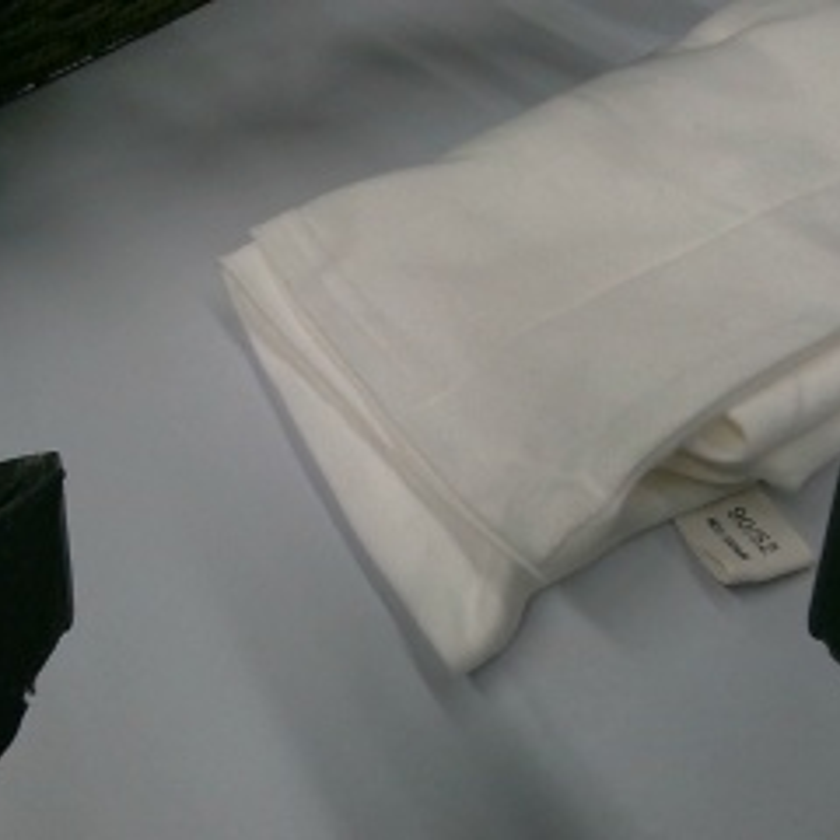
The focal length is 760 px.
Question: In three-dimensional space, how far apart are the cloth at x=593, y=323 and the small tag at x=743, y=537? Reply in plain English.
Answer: 5.7 cm or so.

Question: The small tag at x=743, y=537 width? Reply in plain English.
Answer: Maybe 2.1 cm.

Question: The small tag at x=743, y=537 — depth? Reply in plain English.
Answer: Around 16.4 cm.

